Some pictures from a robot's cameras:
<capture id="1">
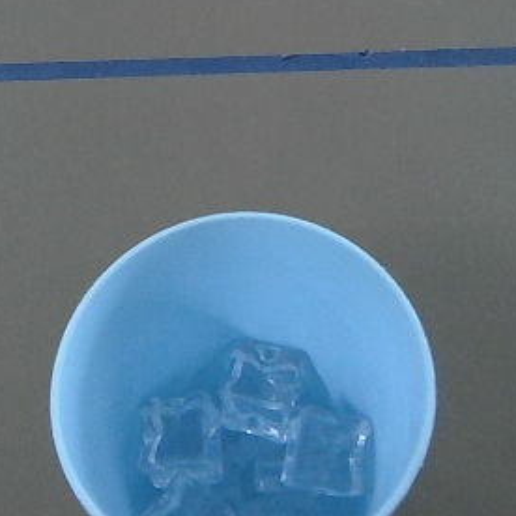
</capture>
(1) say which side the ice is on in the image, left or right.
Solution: left
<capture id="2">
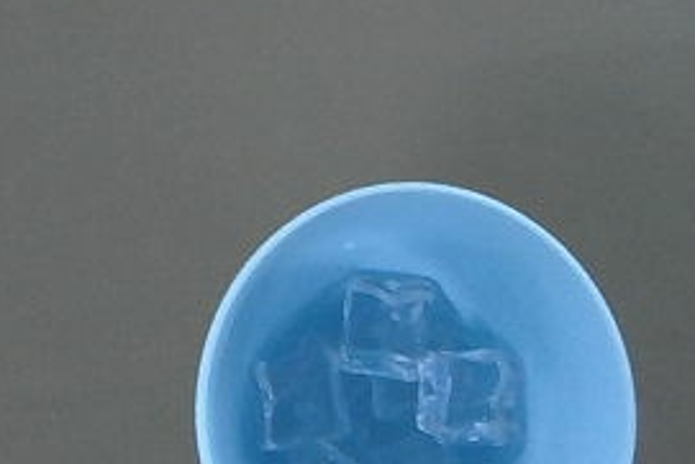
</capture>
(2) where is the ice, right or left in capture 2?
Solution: right
